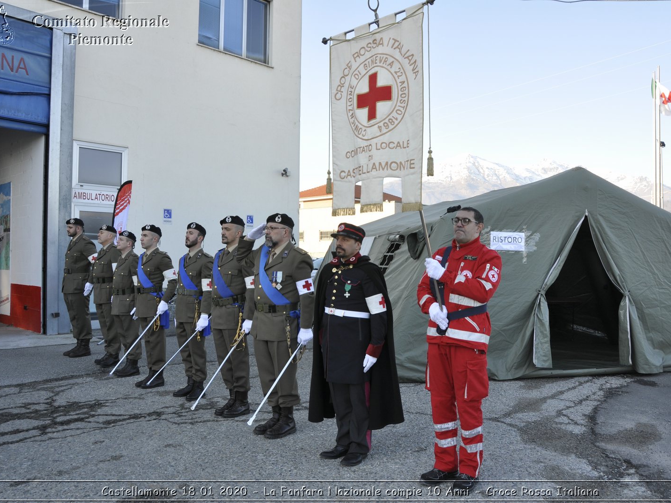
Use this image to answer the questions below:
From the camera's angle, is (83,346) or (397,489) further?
(83,346)

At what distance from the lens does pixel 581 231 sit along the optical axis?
8.38 meters

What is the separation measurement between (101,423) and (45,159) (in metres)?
6.54

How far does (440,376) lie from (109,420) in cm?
315

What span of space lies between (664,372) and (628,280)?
1287 mm

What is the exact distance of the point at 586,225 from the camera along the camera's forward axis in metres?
7.57

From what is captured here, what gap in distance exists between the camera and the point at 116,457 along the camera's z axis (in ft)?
13.7

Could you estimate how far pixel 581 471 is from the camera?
391 cm

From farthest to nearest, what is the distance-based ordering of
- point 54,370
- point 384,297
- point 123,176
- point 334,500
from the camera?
point 123,176, point 54,370, point 384,297, point 334,500

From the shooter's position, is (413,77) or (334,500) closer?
(334,500)

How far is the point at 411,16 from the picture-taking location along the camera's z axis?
4.55m

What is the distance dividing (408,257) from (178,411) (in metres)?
3.84

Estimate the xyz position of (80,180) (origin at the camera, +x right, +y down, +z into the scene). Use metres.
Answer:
(-4.61, -1.28, 10.24)

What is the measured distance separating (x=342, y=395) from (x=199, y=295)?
2.64 meters

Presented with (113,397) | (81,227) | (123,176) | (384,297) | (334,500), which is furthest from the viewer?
(123,176)

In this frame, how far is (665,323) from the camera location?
24.0 ft

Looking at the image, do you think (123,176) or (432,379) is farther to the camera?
(123,176)

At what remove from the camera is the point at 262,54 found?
510 inches

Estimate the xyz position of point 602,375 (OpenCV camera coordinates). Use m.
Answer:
(3.41, 1.59, 7.06)

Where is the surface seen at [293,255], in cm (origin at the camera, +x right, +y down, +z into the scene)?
(-36, 3, 481)

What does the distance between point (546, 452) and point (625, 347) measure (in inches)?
135

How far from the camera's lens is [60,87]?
32.2ft

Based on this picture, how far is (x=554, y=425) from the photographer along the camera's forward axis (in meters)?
5.01
